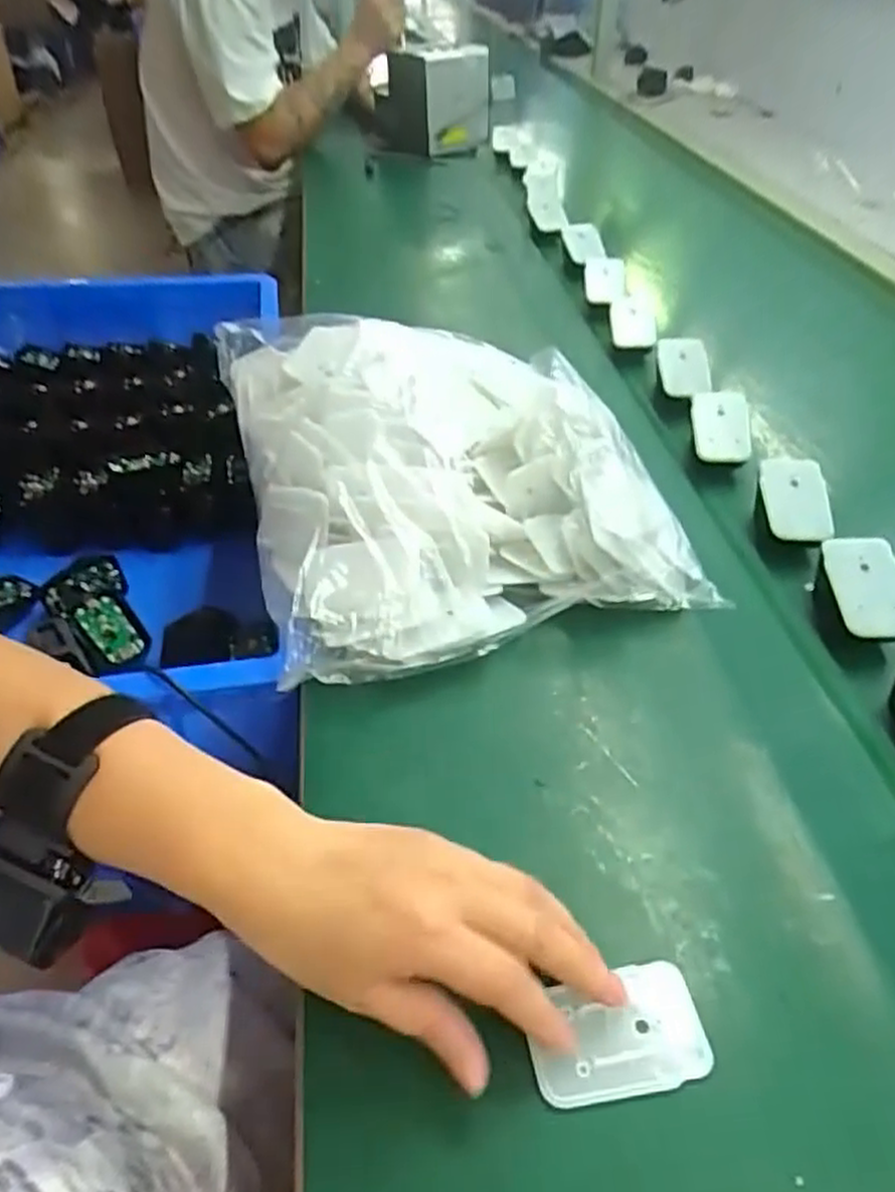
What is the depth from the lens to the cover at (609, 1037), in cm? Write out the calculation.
Opposite edges: (530, 1059), (700, 1018)
Real span parallel to the image plane ≈ 7.0 cm
Span in the image = √((700 − 530)² + (1059 − 1018)²) = 175 px
Focal length ≈ 760 px
Depth = focal length × real span ÷ span in the image = 760 × 7.0 ÷ 175 = 30.4 cm
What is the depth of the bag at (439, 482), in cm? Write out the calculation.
Opposite edges: (279, 689), (727, 604)
Real span parallel to the image plane ≈ 33.2 cm
Span in the image = √((727 − 279)² + (689 − 604)²) = 456 px
Depth = focal length × real span ÷ span in the image = 760 × 33.2 ÷ 456 = 55.3 cm
